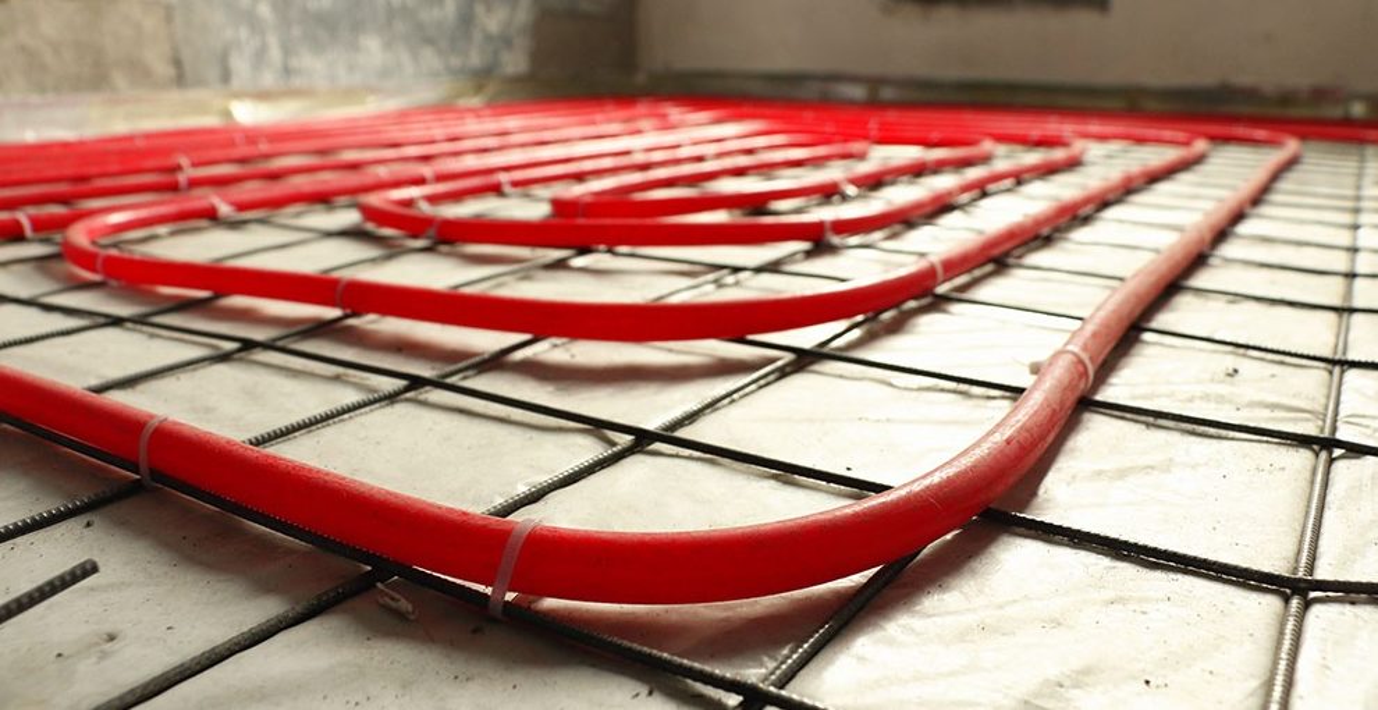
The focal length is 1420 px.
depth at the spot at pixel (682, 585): 34 cm
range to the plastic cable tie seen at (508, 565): 34 cm
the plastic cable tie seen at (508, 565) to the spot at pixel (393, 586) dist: 4 cm
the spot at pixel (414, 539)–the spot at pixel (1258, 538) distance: 22 cm
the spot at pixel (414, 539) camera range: 35 cm
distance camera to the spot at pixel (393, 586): 36 cm
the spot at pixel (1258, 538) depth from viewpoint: 38 cm
